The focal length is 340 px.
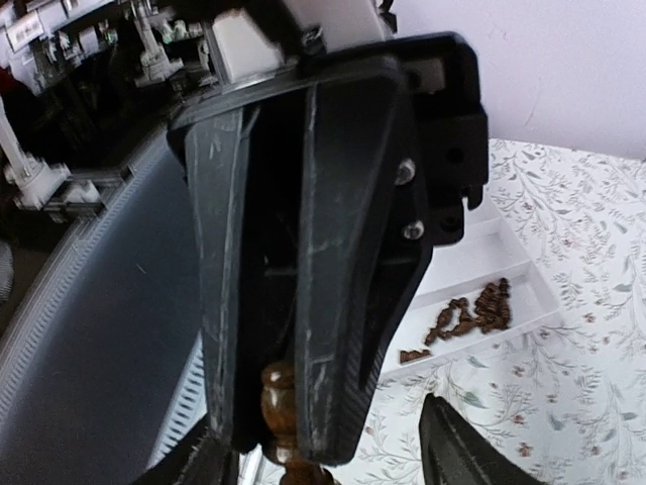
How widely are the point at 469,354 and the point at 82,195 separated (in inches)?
34.55

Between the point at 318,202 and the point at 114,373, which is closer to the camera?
the point at 318,202

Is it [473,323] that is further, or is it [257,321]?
[473,323]

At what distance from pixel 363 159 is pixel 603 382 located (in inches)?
17.41

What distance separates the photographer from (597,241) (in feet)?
1.391

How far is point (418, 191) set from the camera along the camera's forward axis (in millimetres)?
88

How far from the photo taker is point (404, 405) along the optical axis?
0.337m

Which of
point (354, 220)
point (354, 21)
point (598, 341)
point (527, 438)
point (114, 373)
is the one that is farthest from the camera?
point (114, 373)

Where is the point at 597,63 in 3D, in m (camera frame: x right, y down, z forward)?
(0.542, -0.351, 0.472)

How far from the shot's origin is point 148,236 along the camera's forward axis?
22.47 inches

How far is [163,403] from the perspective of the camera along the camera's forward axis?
1.206ft

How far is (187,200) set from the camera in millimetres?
619

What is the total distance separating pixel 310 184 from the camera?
2.65 inches

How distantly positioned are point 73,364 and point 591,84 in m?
1.076

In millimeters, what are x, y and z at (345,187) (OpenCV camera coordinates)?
(4, -10, 65)

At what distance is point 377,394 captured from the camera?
1.151 ft

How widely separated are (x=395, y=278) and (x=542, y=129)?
74.8cm

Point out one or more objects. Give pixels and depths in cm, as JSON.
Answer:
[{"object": "dark brown chessman", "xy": [278, 399], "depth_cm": 5.8}]
